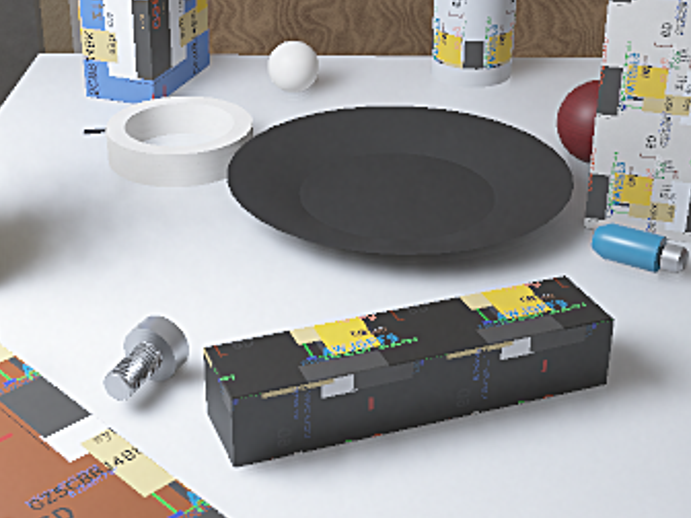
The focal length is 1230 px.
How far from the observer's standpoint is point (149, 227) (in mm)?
758

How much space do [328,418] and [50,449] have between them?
5.46 inches

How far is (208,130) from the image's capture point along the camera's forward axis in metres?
0.88

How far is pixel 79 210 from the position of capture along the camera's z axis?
0.78 meters

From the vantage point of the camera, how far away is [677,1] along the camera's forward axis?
682 mm

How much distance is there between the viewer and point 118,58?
917 mm

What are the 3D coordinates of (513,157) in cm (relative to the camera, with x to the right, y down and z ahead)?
(11.0, -6.7, 82.1)

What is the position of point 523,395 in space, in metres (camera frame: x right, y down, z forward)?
(0.084, 0.065, 0.603)

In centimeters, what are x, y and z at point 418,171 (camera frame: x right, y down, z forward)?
(4.8, -5.8, 82.1)

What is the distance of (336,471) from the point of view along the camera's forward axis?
558mm

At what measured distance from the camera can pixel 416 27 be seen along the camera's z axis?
1359mm

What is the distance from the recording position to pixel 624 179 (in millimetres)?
740

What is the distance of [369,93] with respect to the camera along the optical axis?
952 millimetres
